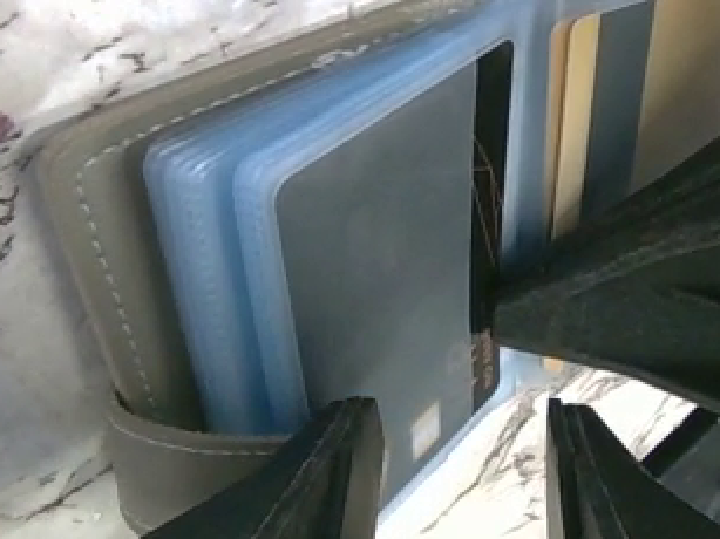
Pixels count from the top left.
> Estimate, in the real 3D scene, the distance from the spot at pixel column 470, row 148 to the spot at pixel column 341, row 413. (Unit: metres)
The segment joining the spot at pixel column 470, row 148 and the spot at pixel column 341, row 413 has a length of 0.050 m.
> whats closer to the camera the spot at pixel column 195, row 87 or the spot at pixel column 439, row 167
In the depth comparison of the spot at pixel column 195, row 87 and the spot at pixel column 439, row 167, the closer one is the spot at pixel column 195, row 87.
> Which is closer to where the photo was taken from, the spot at pixel column 179, row 535 or the spot at pixel column 526, row 130?
Of the spot at pixel column 179, row 535 and the spot at pixel column 526, row 130, nearest the camera position is the spot at pixel column 179, row 535.
> The spot at pixel column 526, row 130 is how far from the spot at pixel column 308, row 369? (Unit: metres)
The 3D distance between the spot at pixel column 308, row 369 and the spot at pixel column 526, row 130 comes to 0.056 m.
